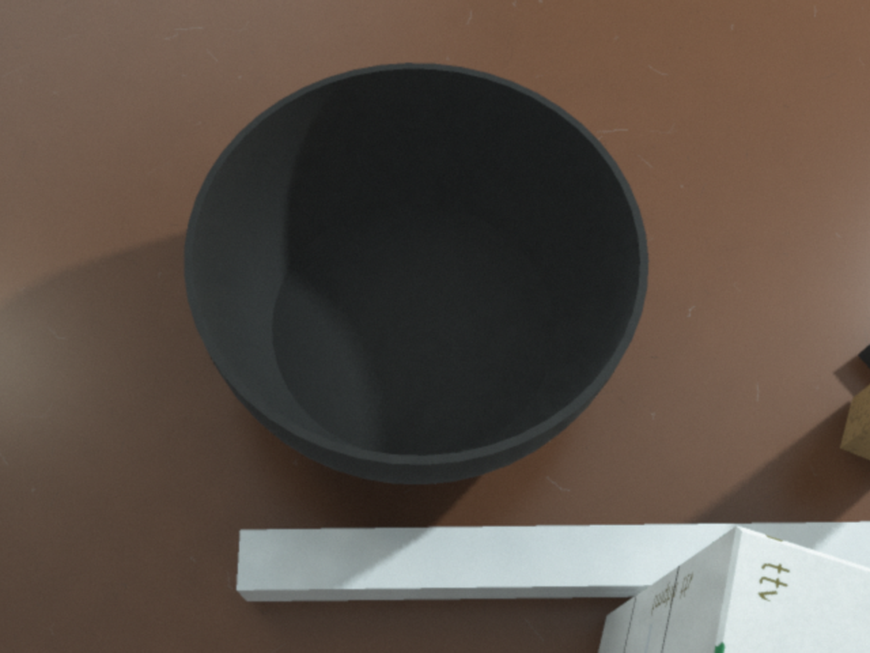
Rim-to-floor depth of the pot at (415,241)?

around 1.8 inches

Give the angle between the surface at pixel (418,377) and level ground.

around 0°

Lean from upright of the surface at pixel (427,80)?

around 1°

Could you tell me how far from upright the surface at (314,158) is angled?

around 16°

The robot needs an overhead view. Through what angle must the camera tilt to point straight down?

around 26°

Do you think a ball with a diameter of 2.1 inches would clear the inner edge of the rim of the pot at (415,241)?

yes

